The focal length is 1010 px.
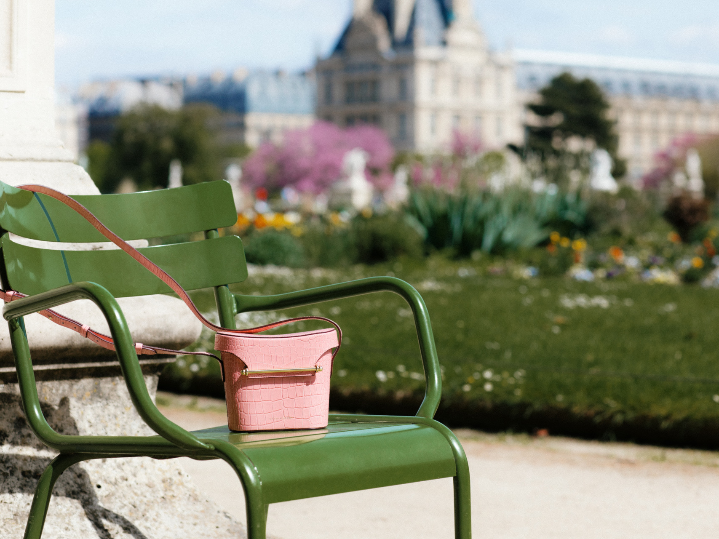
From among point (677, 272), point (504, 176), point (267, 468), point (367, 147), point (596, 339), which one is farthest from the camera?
point (367, 147)

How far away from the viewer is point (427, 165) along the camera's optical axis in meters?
13.5

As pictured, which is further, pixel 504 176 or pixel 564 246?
pixel 504 176

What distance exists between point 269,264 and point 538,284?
12.1 ft

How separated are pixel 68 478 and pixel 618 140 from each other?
5896cm

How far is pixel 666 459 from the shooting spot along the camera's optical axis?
3786 millimetres

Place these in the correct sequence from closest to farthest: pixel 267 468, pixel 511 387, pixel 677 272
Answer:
1. pixel 267 468
2. pixel 511 387
3. pixel 677 272

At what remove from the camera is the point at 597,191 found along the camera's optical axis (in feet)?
50.2

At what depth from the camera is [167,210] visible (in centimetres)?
220

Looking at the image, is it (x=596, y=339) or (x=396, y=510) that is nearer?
(x=396, y=510)

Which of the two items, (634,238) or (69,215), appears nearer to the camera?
(69,215)

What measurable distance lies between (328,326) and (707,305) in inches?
117

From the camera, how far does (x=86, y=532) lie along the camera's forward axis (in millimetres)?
2187

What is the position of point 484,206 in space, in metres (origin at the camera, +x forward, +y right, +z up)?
(12.33, 1.52, 0.77)

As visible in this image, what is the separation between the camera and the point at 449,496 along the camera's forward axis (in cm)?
319

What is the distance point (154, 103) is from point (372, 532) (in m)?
58.8

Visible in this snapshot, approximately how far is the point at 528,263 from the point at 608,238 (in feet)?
10.3

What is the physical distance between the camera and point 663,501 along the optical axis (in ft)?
10.5

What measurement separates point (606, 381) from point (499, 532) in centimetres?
160

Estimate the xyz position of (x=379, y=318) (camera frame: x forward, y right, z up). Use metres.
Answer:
(5.94, 0.12, -0.29)

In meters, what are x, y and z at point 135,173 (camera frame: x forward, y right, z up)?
(57.01, -12.69, 5.44)

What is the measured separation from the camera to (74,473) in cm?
225

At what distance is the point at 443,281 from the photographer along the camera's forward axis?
29.3 feet
